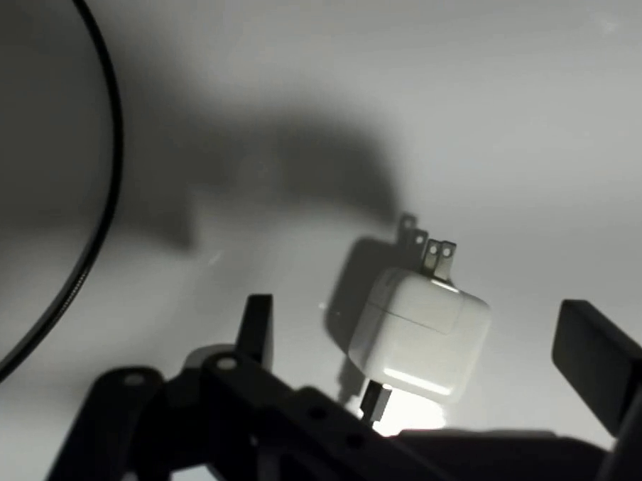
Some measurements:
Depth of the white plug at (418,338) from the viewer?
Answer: I'd estimate 7.8 inches.
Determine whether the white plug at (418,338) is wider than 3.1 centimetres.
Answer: Yes.
